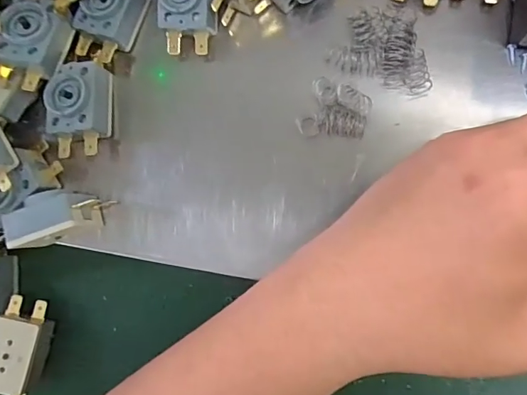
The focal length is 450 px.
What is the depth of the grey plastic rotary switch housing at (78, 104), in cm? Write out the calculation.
Edges: (87, 61), (87, 156)
Physical size: about 4.9 cm
Size in the image = 156 - 61 = 95 px
Depth = focal length * physical size / size in the image = 450 * 4.9 / 95 = 23.2 cm
